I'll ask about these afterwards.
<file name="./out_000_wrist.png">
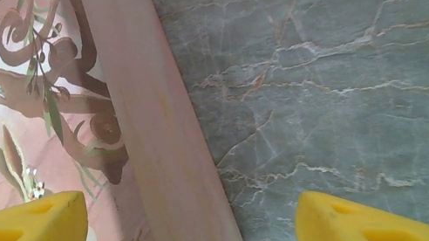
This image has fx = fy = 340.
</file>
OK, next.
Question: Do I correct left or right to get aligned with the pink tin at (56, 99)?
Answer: left

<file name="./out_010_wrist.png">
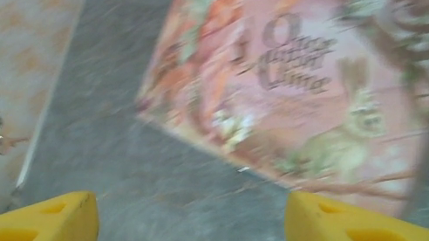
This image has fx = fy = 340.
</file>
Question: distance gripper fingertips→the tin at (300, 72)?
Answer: 0.178 m

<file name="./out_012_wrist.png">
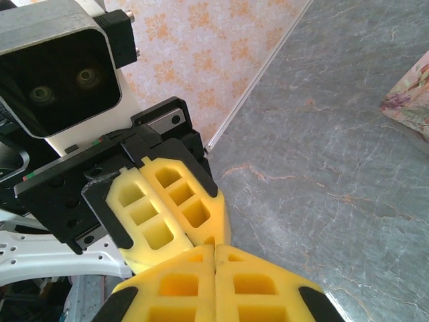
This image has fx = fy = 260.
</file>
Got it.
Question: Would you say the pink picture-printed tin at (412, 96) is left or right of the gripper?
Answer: right

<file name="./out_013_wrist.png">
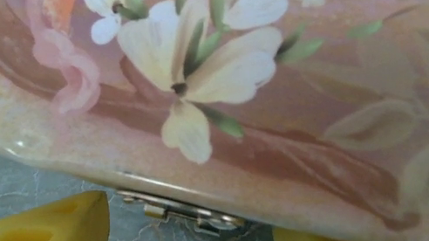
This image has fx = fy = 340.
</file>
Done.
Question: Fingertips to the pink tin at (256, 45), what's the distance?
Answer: 0.056 m

